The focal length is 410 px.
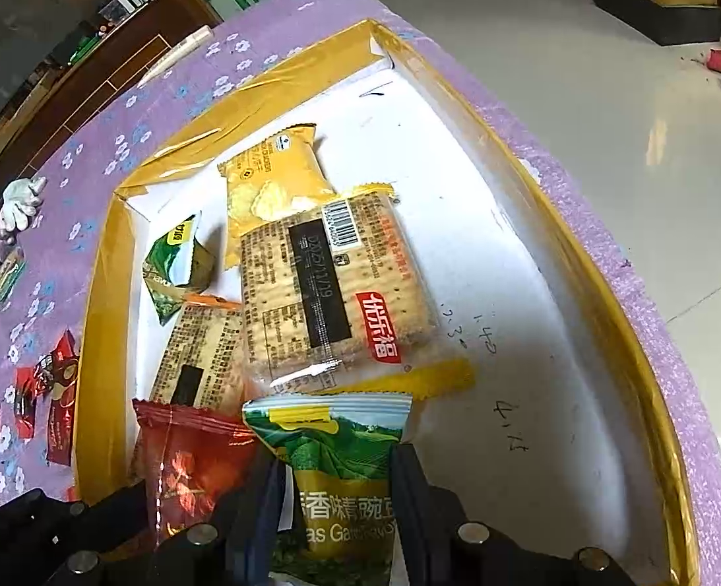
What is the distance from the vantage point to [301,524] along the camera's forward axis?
100 millimetres

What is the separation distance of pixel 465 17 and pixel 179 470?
2230 mm

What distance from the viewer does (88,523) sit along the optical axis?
10.3 centimetres

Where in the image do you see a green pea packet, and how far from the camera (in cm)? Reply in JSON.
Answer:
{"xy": [340, 480], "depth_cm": 10.6}

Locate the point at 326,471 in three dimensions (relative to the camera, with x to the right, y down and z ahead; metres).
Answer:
(-0.009, 0.050, 0.106)

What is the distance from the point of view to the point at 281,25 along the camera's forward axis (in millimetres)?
404

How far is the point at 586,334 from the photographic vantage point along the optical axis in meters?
0.114

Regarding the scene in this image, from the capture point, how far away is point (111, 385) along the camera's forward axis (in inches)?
7.91

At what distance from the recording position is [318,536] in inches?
3.92

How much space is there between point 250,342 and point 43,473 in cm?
25.7

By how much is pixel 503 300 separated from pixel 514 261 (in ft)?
0.057

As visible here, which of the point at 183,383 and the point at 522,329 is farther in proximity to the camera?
the point at 183,383

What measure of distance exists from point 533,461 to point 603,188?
117.9cm

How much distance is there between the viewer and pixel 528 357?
0.134 m

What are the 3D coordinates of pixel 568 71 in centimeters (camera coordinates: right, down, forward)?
(81.9, -89.9, 127.6)

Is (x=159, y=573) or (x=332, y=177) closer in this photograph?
(x=159, y=573)

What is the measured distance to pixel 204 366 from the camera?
17.2 centimetres

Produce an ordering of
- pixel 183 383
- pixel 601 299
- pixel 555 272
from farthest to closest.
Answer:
pixel 183 383 > pixel 555 272 > pixel 601 299
